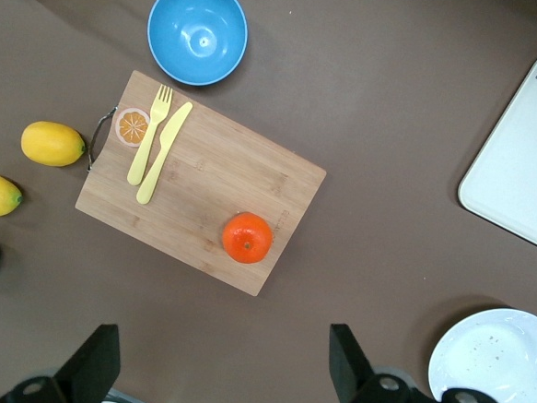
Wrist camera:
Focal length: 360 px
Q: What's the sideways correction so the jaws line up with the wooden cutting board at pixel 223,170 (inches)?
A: left: 1.1 inches
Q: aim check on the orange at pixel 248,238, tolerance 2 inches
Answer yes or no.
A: yes
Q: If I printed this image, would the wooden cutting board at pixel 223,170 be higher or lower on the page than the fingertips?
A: higher
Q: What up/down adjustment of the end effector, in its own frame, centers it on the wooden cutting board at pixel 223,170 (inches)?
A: up: 2.7 inches
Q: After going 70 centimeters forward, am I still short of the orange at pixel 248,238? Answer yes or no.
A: no
